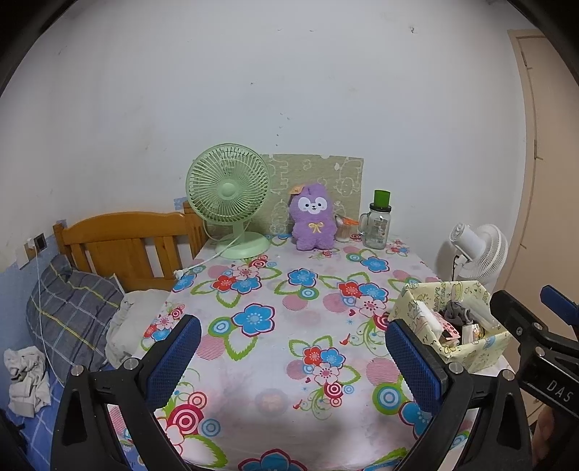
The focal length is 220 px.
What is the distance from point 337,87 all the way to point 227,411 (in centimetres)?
88.3

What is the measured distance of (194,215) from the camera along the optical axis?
28.13 inches

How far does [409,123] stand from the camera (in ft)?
2.09

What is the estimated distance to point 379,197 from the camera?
0.64m

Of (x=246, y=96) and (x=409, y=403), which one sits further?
(x=246, y=96)

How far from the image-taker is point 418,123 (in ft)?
2.08

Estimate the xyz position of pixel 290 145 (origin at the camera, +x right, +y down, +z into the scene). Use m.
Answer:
(-0.005, -0.355, 0.678)

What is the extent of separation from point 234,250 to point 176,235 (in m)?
0.31

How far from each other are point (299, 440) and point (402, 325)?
0.755 ft

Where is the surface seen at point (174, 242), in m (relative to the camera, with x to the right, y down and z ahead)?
(-0.454, -0.043, 0.778)

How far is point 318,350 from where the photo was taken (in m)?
0.35

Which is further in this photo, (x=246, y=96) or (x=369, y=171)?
(x=369, y=171)

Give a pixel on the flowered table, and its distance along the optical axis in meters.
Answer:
(275, 326), 0.398 meters

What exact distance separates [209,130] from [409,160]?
728 mm

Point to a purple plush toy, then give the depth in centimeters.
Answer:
(313, 223), 66.7 centimeters

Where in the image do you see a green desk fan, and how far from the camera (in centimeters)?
[230,198], 51.8 centimeters

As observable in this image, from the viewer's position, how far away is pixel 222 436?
0.667 ft

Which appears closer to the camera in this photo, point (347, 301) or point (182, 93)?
point (347, 301)

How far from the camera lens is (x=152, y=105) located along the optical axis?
557mm

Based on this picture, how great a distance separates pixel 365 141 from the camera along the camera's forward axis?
676mm

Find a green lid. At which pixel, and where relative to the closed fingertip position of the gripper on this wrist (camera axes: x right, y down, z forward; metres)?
(381, 199), offset (0.278, -0.202, 0.504)

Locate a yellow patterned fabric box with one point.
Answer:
(452, 322)
